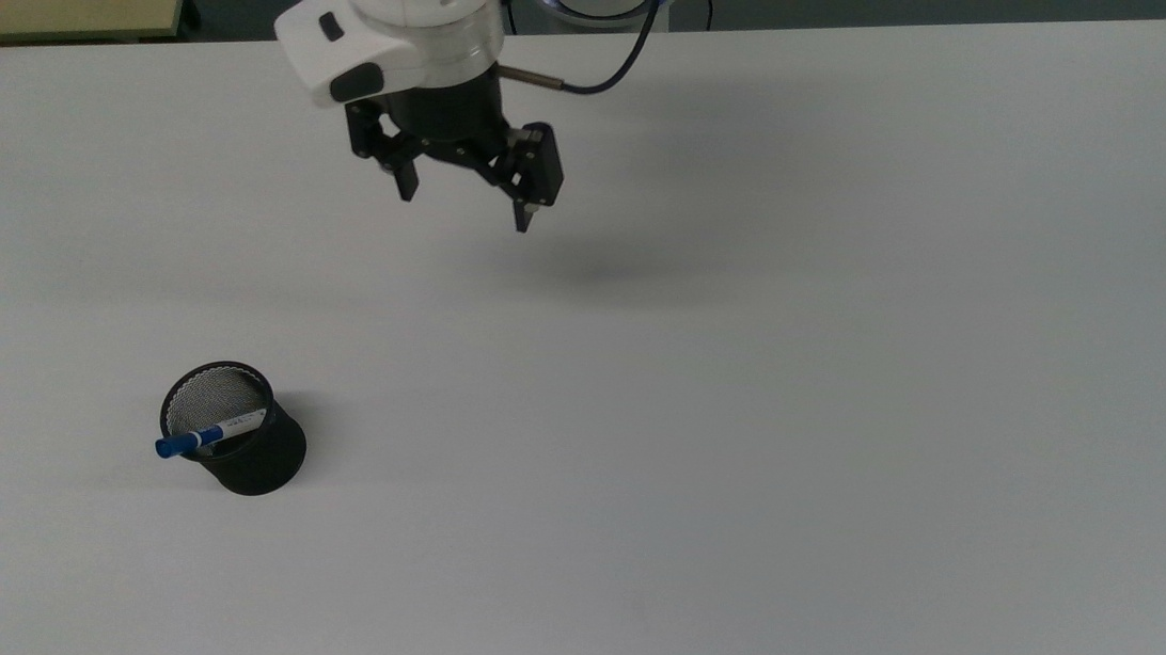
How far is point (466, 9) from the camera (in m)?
0.54
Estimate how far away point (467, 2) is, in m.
0.53
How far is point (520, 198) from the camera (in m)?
0.69
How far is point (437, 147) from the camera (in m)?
0.67
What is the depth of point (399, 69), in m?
0.55
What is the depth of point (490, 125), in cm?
63.3
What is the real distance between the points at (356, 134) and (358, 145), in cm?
1.2
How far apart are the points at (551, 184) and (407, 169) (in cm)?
11.7
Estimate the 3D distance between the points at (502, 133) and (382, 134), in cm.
11.0
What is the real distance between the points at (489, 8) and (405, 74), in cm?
6.2
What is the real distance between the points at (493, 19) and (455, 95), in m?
0.05
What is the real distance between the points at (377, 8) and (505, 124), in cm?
13.9
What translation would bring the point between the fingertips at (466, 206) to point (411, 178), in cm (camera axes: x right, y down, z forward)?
-4.0, -2.0, -1.0
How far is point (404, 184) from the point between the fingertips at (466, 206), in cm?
4.9
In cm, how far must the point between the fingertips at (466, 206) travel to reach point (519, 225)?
5.0
